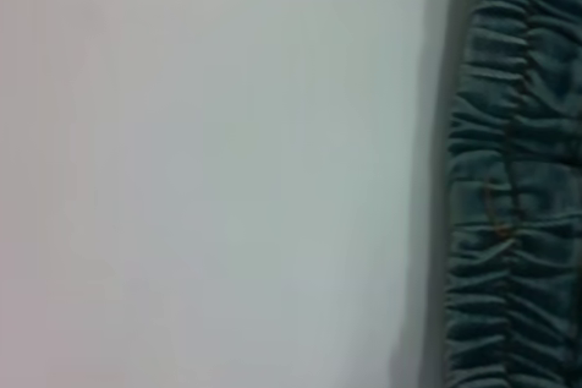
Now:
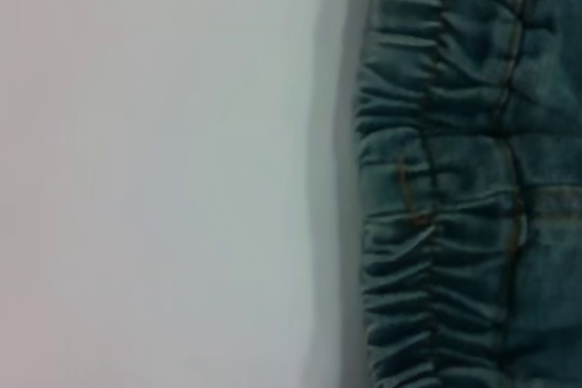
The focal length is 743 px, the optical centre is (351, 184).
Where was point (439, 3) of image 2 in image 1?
[525, 42]
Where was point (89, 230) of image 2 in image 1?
[229, 232]
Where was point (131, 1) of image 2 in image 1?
[267, 35]
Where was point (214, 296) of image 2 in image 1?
[328, 296]
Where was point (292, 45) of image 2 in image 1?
[398, 77]
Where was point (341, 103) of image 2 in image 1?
[438, 129]
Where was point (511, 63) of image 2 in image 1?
out of view
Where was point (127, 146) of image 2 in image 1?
[261, 160]
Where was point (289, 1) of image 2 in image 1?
[395, 38]
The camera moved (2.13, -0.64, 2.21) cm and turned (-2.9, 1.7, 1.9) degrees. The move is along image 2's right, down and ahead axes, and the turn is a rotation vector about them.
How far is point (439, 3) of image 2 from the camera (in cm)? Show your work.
Match in image 1: (525, 42)
Lens distortion: small
With the camera's turn undone = (525, 42) rotated by (2.9, -1.7, -1.9) degrees = (498, -2)
Shift in x = 498 - 439 = 59 px
Pixels from centre = 498 - 351 = 147 px
Depth = (focal length · move right - pixels from centre · move ahead) / shift = (743 · 2.13 - 147 · 2.21) / 59 = (1582.59 - 324.87) / 59 = 1257.72 / 59 = 21.3 cm
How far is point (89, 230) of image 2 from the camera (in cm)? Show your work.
Match in image 1: (229, 232)
Lens distortion: small
With the camera's turn undone = (229, 232) rotated by (2.9, -1.7, -1.9) degrees = (208, 199)
Shift in x = 208 - 89 = 119 px
Pixels from centre = 208 - 351 = -143 px
Depth = (focal length · move right - pixels from centre · move ahead) / shift = (743 · 2.13 - (-143) · 2.21) / 119 = (1582.59 - (-316.03)) / 119 = 1898.62 / 119 = 16.0 cm
